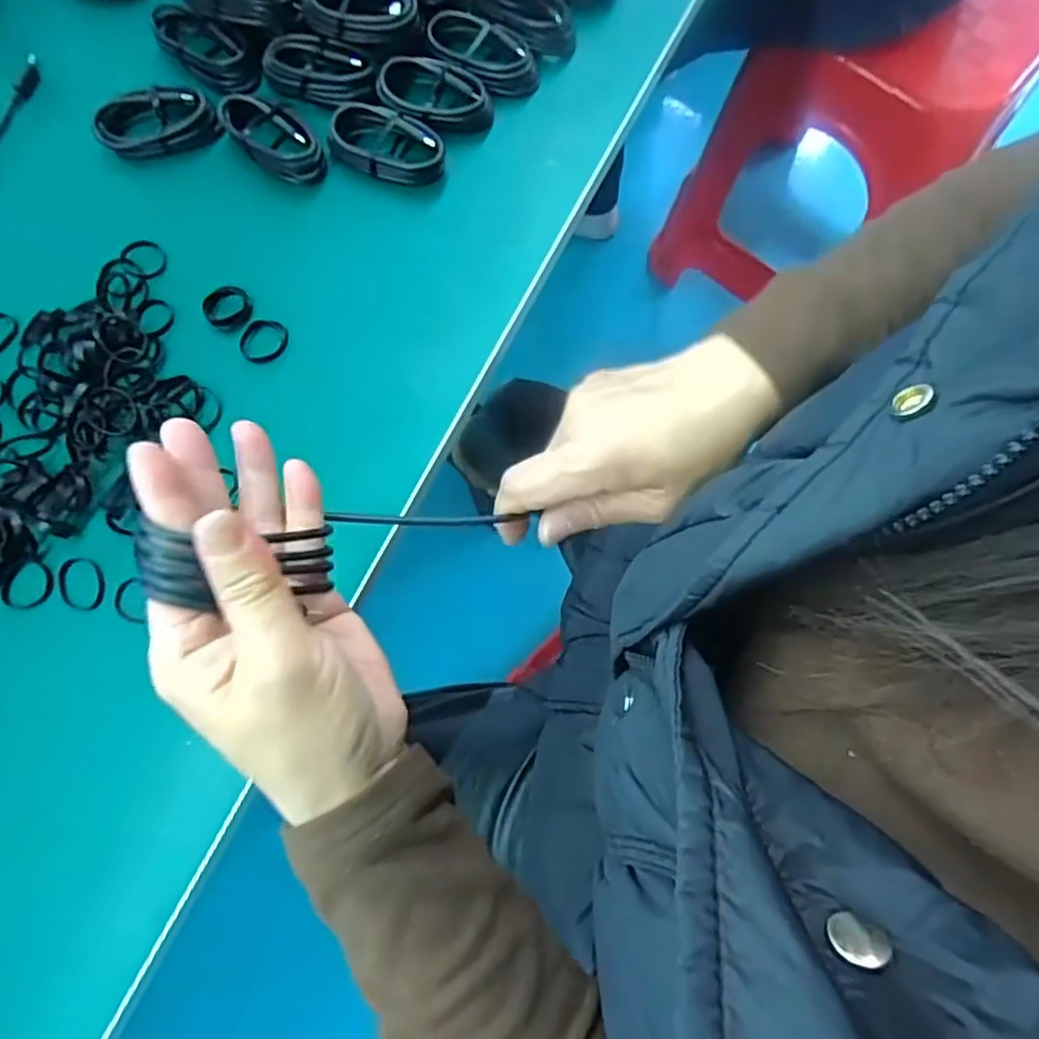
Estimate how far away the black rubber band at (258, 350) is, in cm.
39.7
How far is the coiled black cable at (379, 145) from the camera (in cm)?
41.7
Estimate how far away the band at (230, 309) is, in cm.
40.3
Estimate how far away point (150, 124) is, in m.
0.417
